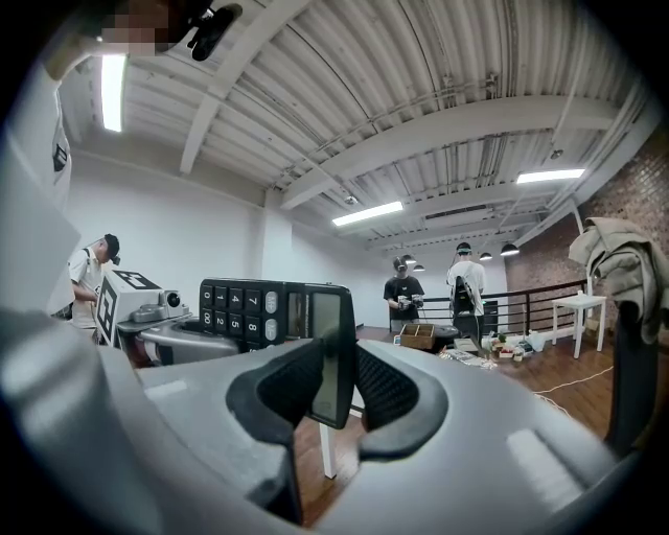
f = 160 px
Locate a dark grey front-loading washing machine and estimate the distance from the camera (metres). not visible
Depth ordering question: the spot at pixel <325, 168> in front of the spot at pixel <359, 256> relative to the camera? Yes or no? yes
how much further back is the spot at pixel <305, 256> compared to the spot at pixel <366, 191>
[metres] 0.60
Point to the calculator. <262, 313>
